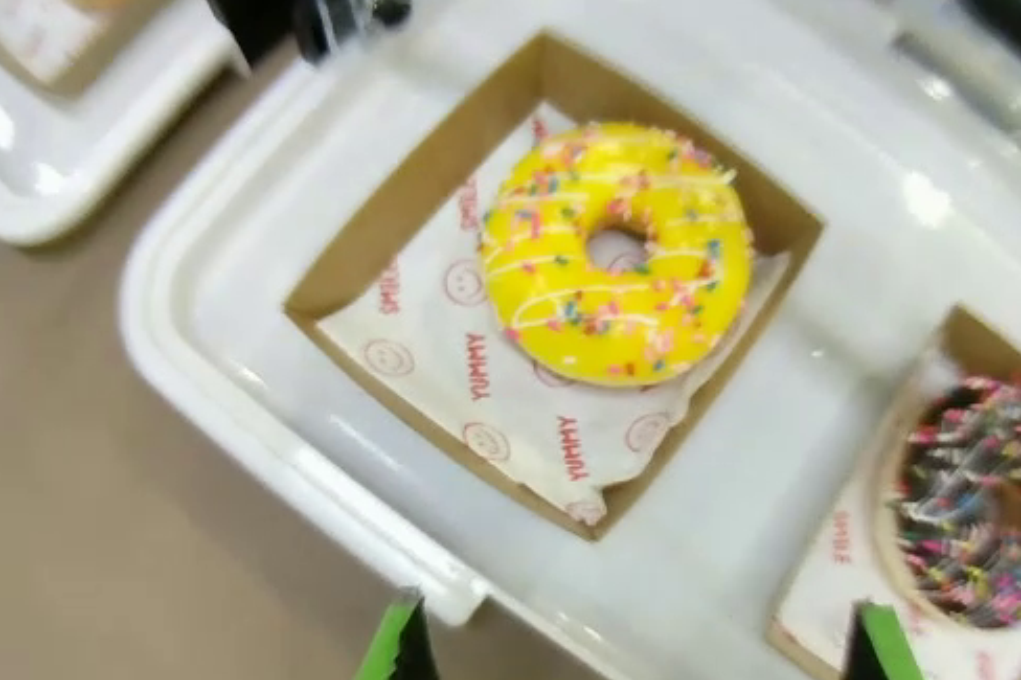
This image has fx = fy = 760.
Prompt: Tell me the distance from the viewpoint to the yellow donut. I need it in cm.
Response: 23.9

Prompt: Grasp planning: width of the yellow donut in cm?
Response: 9.1

